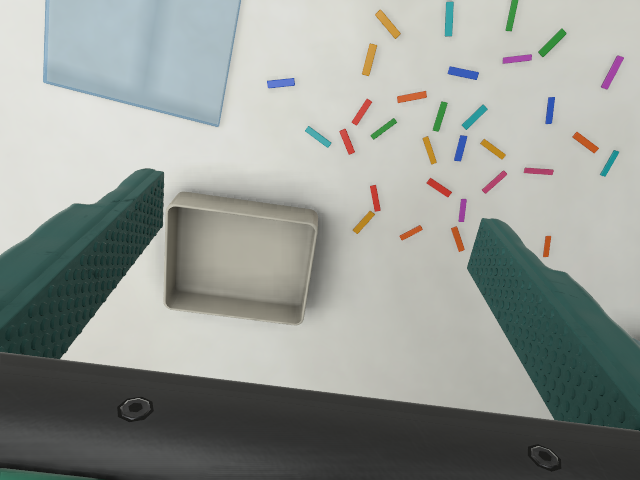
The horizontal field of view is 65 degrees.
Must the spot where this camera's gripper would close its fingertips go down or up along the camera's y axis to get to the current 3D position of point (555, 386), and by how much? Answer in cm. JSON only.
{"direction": "down", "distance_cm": 4.7}

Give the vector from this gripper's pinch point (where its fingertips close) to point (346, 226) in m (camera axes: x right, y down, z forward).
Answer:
(0.030, -0.008, 0.371)

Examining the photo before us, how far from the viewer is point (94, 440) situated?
0.209 ft

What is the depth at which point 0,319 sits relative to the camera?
0.330ft

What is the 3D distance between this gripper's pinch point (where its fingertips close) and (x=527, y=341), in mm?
91

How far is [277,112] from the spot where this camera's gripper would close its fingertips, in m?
0.34

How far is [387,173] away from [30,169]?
15.40 inches

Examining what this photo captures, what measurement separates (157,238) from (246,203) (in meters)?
0.12

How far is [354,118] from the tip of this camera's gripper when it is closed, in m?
0.34

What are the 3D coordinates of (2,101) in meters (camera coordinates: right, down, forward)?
(-0.329, -0.143, 0.522)

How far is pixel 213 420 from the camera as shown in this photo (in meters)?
0.07

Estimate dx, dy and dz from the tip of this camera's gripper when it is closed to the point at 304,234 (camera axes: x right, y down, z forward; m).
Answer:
(-0.018, 0.001, 0.372)

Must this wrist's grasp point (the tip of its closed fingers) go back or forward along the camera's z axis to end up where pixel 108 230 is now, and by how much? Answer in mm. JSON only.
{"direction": "back", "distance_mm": 61}

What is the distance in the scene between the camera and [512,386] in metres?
0.67

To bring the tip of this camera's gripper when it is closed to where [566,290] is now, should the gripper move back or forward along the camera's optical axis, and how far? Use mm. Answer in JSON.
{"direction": "back", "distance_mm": 57}

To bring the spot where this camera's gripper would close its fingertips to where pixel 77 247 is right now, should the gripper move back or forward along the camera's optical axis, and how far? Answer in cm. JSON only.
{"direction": "back", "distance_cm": 7.6}

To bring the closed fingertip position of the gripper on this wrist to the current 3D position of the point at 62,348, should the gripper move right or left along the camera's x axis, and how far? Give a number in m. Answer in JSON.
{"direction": "left", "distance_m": 0.065}

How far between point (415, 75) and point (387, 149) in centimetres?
8.0

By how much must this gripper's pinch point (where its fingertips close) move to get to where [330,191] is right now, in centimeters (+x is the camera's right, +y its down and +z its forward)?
(1.1, -4.6, 35.4)

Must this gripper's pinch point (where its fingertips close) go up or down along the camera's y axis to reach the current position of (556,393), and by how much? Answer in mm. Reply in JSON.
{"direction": "down", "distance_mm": 49}
